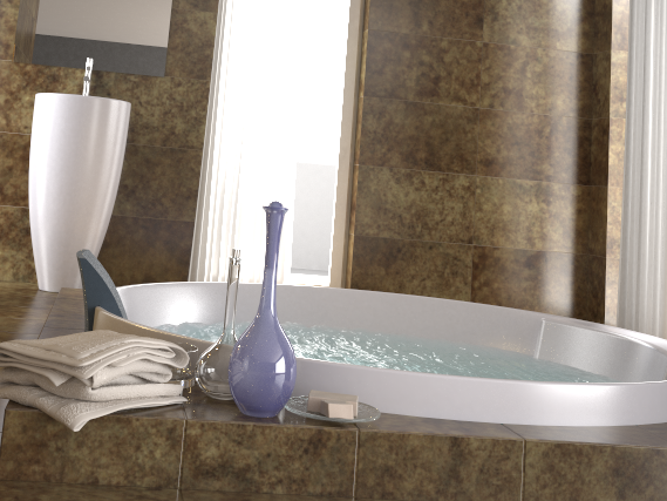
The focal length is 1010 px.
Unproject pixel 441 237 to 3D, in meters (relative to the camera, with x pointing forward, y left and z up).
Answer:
(5.46, -0.56, 0.08)

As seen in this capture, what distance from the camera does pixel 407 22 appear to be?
535 centimetres

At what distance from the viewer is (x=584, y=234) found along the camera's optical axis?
562cm

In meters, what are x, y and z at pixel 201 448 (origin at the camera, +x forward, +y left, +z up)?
(2.03, 0.25, -0.36)

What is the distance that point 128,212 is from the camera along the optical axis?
511cm

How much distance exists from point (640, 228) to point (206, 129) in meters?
2.13

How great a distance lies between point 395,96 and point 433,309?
1732 mm

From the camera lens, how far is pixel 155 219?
16.9ft

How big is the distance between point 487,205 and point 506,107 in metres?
0.53

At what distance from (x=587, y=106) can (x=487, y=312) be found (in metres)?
2.13

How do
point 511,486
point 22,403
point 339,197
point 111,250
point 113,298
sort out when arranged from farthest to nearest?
point 339,197 → point 111,250 → point 113,298 → point 511,486 → point 22,403

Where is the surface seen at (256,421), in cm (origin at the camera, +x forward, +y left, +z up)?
(206, 15, -31)

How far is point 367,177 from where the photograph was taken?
17.6 ft

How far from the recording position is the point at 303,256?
7.94 metres

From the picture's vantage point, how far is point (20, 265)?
5022mm

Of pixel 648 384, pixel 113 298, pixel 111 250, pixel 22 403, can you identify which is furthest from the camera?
pixel 111 250

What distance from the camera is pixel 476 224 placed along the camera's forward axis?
549cm

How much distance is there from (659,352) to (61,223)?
2673 mm

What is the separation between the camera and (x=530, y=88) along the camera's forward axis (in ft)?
18.1

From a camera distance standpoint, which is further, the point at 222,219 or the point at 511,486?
the point at 222,219

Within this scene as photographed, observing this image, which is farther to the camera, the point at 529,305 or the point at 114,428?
the point at 529,305

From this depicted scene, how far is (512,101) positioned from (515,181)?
421 mm

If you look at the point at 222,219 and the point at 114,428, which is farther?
the point at 222,219
